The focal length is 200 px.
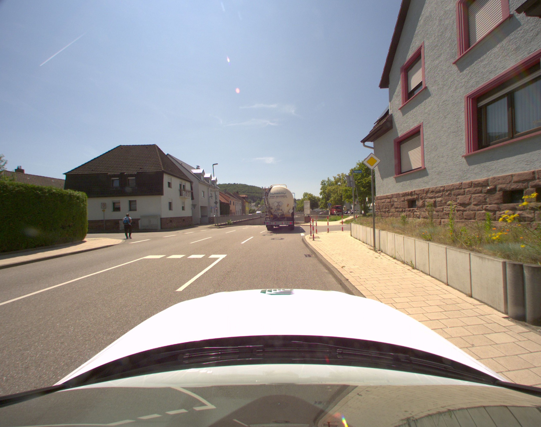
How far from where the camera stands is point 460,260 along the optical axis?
3.25m

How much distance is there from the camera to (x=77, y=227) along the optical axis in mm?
10752

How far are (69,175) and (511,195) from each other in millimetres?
35280

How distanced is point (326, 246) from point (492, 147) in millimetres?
5464

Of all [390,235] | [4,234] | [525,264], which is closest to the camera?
[525,264]

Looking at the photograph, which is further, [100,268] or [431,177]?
[431,177]

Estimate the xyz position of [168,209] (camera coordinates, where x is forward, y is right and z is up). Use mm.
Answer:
(25814, -13444, 423)

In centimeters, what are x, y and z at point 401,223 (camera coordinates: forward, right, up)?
(663, 417, -36)

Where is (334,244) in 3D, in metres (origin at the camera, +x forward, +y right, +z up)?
(8.58, 2.56, -1.33)

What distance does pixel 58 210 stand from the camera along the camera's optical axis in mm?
9359

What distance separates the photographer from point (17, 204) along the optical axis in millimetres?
7714

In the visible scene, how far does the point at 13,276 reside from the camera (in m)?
5.22

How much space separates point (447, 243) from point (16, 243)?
44.6 ft

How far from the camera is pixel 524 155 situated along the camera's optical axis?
455 centimetres

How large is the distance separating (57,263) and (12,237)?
286cm

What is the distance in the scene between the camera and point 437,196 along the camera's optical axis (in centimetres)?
701

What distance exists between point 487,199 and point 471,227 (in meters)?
1.47

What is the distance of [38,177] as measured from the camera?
29.8m

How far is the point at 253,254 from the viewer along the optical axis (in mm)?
7561

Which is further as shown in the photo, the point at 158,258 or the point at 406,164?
the point at 406,164

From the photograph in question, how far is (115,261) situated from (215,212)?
39.8 metres

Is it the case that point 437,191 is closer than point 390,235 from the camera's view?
No

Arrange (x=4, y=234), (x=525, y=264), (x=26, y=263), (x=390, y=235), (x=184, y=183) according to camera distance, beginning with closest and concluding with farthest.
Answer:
(x=525, y=264), (x=390, y=235), (x=26, y=263), (x=4, y=234), (x=184, y=183)
